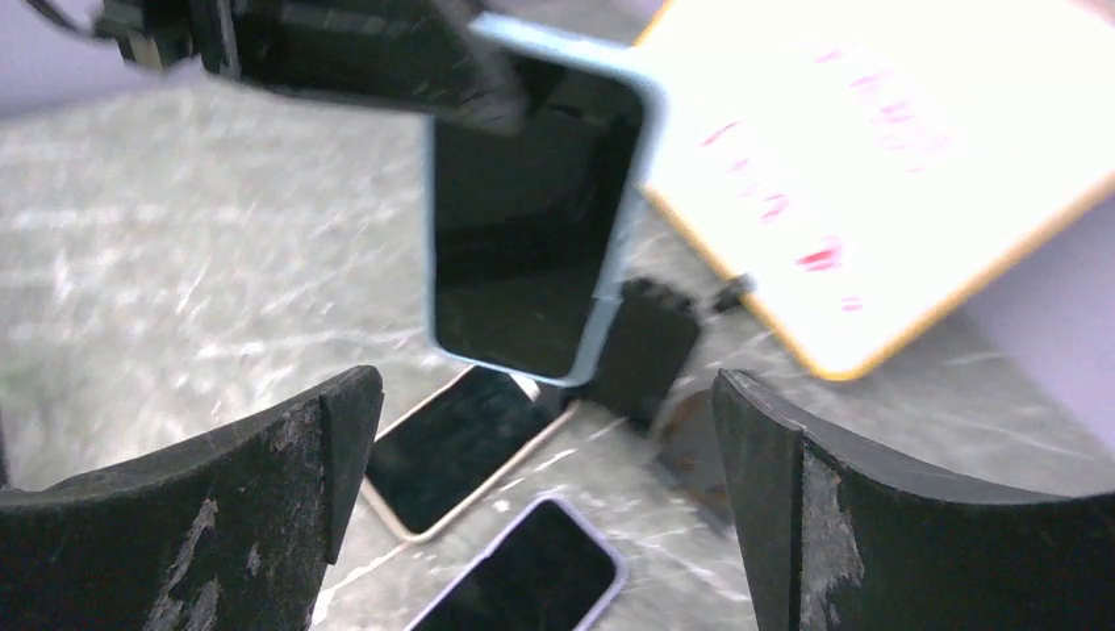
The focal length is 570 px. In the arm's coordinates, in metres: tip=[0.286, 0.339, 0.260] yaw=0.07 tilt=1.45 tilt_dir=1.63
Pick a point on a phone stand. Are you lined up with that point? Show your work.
Phone stand: at (644, 350)
Spot straight below the gripper: (505, 556)
Gap right in the picture ≈ 0.083 m
Gap up in the picture ≈ 0.125 m
Picture right, in the arm's axes = (cos(yaw), sin(yaw)) = (cos(0.07), sin(0.07)) = (0.998, 0.070)
Picture up, in the arm's axes = (-sin(yaw), cos(yaw)) = (-0.070, 0.998)
Move = gap right × picture right + gap up × picture up = 0.083 × (0.998, 0.070) + 0.125 × (-0.070, 0.998) = (0.074, 0.131) m
Goal = tip + move = (0.286, 0.339) + (0.074, 0.131) = (0.360, 0.470) m
Distance to move = √(0.074² + 0.131²) = 0.150 m
Lined up (within 0.02 m)? 0.150 ≥ 0.02, so no
